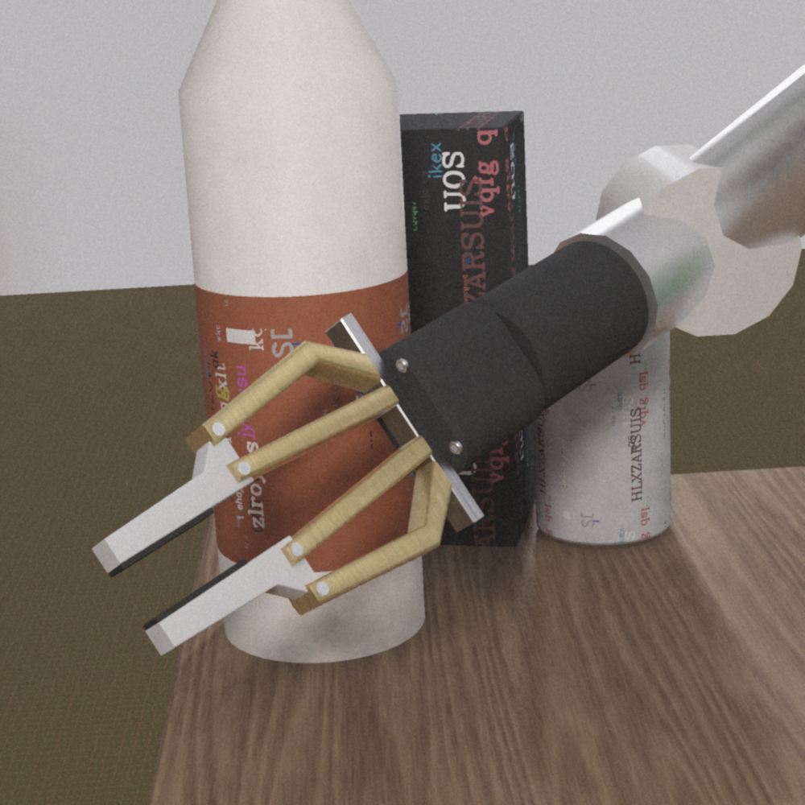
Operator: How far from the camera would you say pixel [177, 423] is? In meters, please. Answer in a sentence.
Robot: It's about 3.70 meters away.
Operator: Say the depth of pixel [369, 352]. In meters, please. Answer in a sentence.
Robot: It's 0.58 meters away.
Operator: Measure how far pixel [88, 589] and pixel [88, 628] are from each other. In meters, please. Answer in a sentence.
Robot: The distance is about 0.17 meters.
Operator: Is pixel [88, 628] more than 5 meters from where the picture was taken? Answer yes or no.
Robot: No.
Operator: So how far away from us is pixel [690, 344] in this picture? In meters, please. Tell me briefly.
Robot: Maybe 4.16 meters.
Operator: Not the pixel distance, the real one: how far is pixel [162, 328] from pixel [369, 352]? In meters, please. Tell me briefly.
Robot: ~4.12 meters
